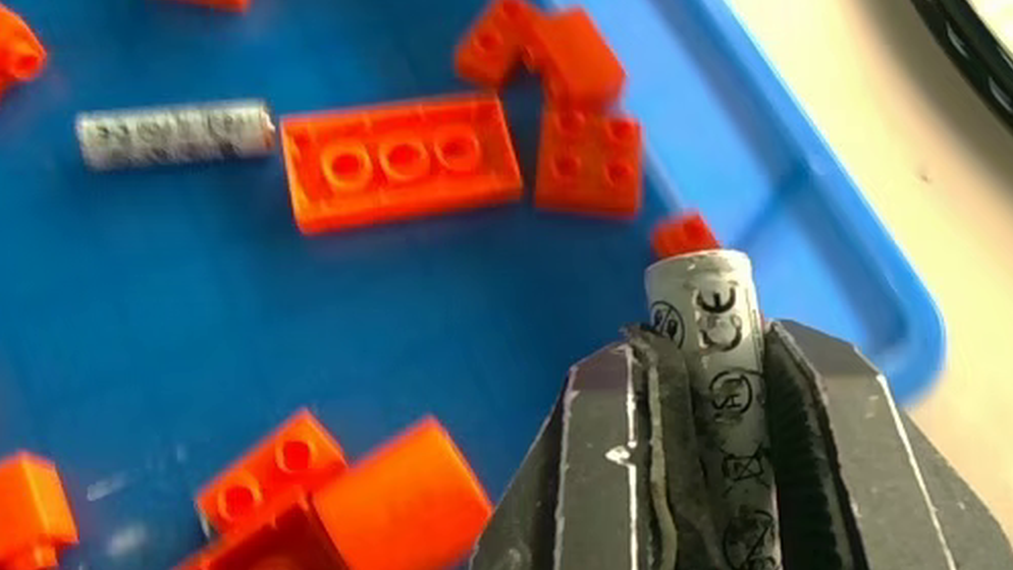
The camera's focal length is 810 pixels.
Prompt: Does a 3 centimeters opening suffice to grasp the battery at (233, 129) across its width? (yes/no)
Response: Yes

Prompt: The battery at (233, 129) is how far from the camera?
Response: 0.214 meters

